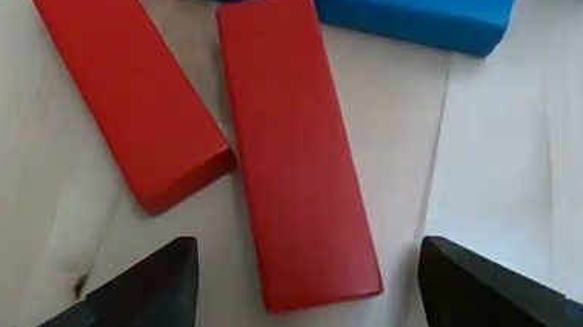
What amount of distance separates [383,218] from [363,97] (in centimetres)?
3.2

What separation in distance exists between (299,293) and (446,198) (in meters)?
0.044

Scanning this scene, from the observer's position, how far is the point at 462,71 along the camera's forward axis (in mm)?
132

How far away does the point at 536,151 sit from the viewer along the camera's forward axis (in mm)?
124

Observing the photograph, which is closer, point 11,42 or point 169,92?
point 169,92

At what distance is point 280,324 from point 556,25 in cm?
10.5

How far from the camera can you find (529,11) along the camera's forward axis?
137 millimetres

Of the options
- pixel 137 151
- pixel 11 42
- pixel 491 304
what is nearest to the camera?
pixel 491 304

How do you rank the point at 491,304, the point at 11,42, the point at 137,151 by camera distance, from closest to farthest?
the point at 491,304
the point at 137,151
the point at 11,42

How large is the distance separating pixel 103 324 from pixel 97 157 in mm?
72

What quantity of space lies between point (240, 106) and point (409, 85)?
4.6 centimetres

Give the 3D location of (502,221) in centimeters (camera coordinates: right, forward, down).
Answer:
(4.9, 11.8, 1.4)

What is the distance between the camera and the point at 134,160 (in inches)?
4.44

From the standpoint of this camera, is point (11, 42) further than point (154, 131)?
Yes

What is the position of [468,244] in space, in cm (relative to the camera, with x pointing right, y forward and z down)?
(4.1, 11.7, 1.9)

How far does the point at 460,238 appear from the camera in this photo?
0.117 metres

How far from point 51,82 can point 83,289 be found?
59 millimetres

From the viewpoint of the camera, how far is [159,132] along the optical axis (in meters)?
0.114

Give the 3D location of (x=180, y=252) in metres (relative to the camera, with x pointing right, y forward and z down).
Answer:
(-0.021, 0.094, 0.017)

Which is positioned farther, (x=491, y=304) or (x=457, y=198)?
(x=457, y=198)

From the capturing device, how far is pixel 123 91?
118mm

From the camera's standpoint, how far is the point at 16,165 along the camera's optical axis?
128 mm

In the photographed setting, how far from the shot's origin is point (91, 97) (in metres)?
0.118
